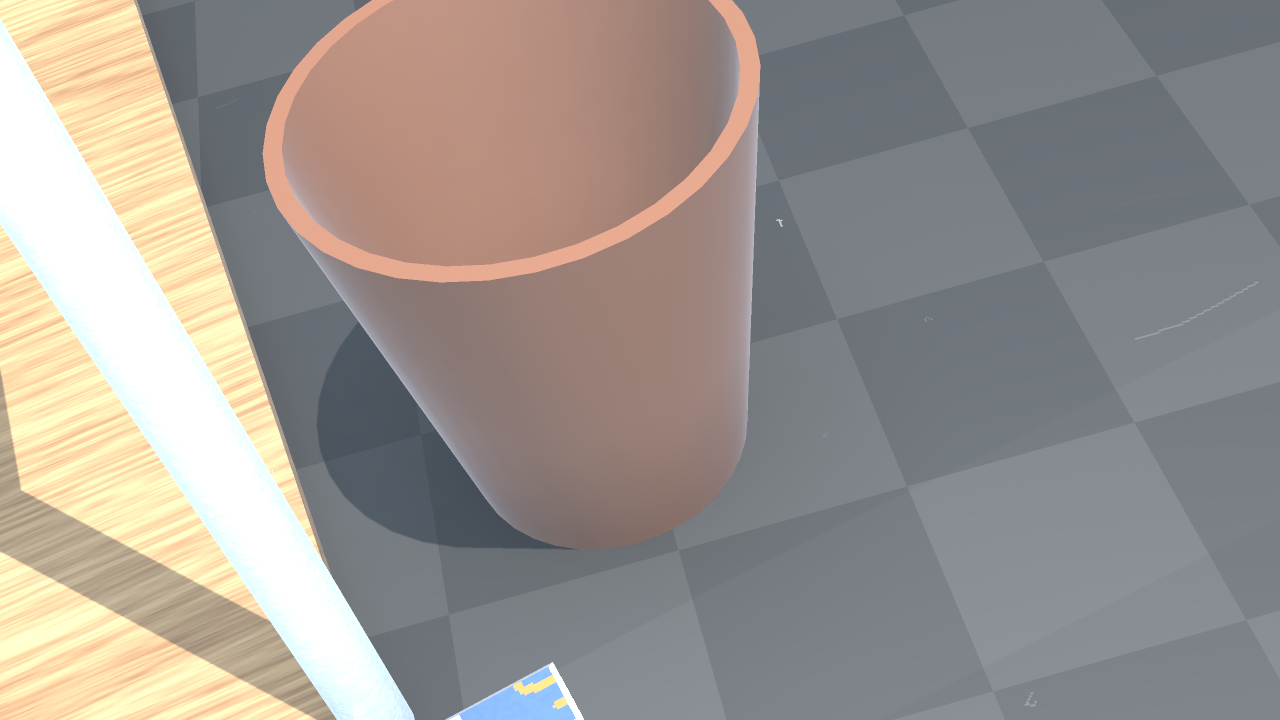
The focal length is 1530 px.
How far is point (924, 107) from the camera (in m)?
0.341
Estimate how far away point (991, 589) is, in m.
0.261
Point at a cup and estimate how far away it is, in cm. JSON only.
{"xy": [529, 164], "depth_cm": 28.2}
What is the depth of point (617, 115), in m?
0.273
